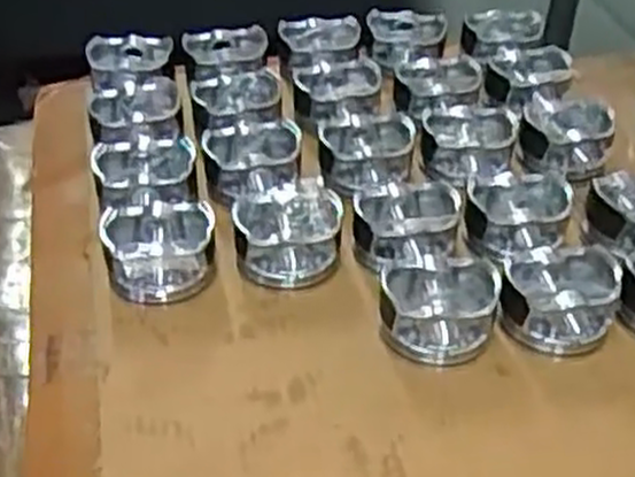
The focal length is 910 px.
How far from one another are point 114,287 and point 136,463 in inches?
5.93

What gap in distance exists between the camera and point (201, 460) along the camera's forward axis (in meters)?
0.578

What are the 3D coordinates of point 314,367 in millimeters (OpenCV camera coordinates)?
(-2, 89, 637)

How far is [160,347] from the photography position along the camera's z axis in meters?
0.637

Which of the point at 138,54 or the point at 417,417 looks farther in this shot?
the point at 138,54

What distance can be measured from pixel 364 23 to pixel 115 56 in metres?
0.252

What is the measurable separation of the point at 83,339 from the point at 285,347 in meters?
0.147

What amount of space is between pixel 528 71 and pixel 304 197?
30.5 cm

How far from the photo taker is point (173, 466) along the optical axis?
573 millimetres

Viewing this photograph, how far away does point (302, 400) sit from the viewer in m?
0.617

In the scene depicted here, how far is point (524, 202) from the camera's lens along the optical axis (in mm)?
718

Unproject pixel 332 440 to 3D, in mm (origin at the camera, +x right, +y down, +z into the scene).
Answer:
(10, 130, 589)

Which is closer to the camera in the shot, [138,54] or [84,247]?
[84,247]

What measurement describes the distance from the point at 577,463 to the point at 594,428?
0.033 m

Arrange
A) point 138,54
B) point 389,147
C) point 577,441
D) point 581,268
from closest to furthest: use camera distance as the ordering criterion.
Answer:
point 577,441 → point 581,268 → point 389,147 → point 138,54

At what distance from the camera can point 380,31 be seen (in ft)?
3.033

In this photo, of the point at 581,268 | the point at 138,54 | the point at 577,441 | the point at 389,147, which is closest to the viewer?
the point at 577,441

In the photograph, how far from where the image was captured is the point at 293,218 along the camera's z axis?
70.1 cm

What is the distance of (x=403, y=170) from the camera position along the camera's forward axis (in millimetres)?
772

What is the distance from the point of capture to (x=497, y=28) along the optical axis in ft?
3.124

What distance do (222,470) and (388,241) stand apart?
0.716ft

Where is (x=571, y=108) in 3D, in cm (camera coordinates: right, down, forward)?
(23.4, -12.0, 82.4)

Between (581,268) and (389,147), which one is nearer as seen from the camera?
(581,268)
